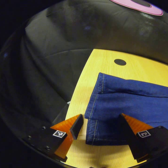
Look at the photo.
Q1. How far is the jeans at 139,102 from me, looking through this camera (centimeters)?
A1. 14.6 centimeters

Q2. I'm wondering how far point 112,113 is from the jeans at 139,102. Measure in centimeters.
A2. 8.1 centimeters

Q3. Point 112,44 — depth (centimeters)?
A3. 34.0 centimeters

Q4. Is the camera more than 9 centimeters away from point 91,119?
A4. yes

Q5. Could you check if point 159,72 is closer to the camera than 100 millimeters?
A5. no

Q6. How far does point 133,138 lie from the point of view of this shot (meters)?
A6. 0.051 meters

